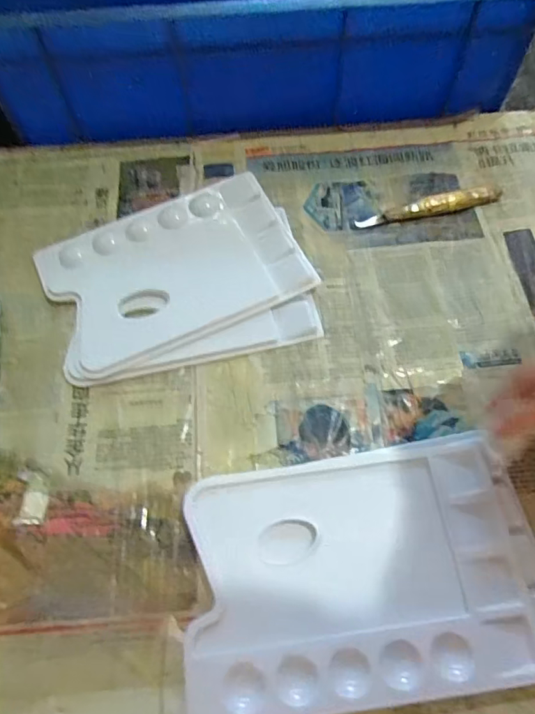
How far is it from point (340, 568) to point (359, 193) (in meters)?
0.372

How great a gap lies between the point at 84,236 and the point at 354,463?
0.338 meters

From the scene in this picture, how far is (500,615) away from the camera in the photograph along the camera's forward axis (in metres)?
0.342

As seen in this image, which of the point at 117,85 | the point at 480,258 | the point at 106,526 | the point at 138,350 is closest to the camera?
the point at 106,526

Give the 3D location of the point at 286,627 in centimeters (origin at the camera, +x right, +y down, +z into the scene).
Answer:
(1.3, 18.4, 34.0)

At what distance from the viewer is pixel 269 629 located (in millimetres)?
340

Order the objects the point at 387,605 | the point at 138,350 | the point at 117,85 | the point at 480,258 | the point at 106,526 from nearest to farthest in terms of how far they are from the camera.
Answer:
the point at 387,605 → the point at 106,526 → the point at 138,350 → the point at 480,258 → the point at 117,85

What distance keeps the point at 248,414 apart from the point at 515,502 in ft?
0.724

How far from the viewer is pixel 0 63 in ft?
1.705

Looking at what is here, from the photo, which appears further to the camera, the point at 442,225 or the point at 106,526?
the point at 442,225

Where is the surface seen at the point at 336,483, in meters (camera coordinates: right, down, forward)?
(0.054, 0.098, 0.387)

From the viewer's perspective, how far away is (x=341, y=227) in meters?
0.515

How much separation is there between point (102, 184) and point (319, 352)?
12.11 inches

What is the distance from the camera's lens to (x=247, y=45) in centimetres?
50.3

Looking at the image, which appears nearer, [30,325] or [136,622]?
[136,622]

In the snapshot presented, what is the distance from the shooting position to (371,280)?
0.484 m

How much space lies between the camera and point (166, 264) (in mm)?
481

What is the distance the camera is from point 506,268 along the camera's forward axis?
489mm

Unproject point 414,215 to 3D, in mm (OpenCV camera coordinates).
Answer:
(151, -145, 513)

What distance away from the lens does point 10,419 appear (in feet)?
1.397

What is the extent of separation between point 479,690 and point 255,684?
14.5 cm

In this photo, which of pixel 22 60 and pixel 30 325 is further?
pixel 22 60
